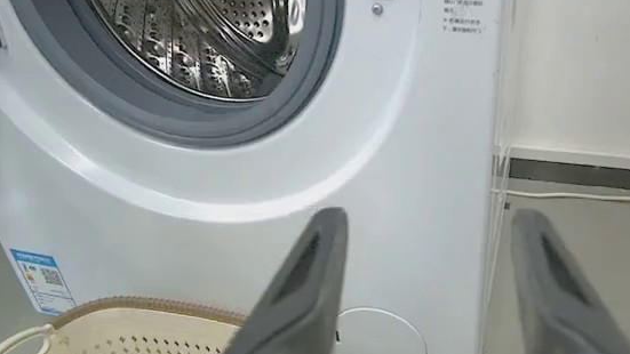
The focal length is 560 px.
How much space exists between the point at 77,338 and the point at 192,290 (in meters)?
0.126

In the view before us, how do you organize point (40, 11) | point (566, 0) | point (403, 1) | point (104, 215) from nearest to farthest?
point (403, 1) < point (40, 11) < point (104, 215) < point (566, 0)

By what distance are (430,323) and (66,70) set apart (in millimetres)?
449

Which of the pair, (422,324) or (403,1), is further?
(422,324)

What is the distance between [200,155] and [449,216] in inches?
10.36

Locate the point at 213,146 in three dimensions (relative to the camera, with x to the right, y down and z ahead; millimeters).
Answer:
(-99, -31, 595)

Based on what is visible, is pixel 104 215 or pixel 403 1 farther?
pixel 104 215

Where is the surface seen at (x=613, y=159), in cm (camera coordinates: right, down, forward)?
(54.5, -3.5, 96.0)

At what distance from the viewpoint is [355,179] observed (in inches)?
20.54

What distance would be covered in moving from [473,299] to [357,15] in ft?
0.965

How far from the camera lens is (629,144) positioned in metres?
0.935

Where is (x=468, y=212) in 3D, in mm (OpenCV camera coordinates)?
(138, 32, 494)

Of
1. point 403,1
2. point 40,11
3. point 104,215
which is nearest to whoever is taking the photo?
point 403,1

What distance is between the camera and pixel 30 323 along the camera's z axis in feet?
2.869

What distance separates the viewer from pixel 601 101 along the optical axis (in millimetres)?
918

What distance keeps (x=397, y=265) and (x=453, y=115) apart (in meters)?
0.178

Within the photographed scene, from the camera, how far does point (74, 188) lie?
672 millimetres

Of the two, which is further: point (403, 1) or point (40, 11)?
point (40, 11)

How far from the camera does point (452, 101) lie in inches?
17.55

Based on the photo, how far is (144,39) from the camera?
66.9 cm

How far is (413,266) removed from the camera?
55.1 centimetres

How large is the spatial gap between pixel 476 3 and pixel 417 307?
319mm

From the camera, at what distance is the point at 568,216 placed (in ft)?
3.093
